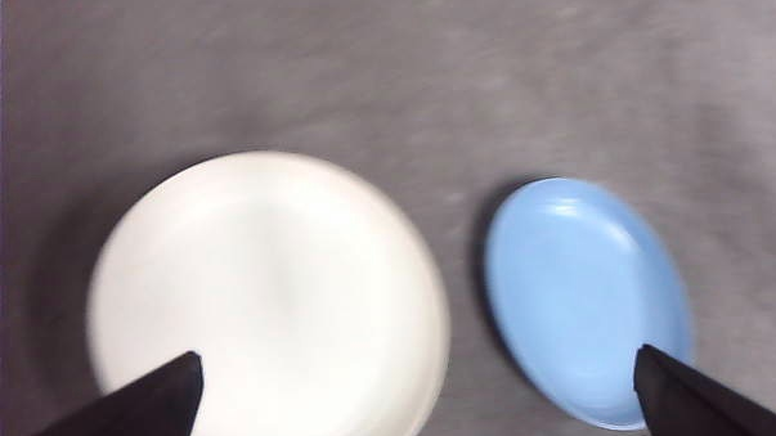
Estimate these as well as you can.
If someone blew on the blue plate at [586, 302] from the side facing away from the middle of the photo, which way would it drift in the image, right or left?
left
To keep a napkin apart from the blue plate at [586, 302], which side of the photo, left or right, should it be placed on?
left
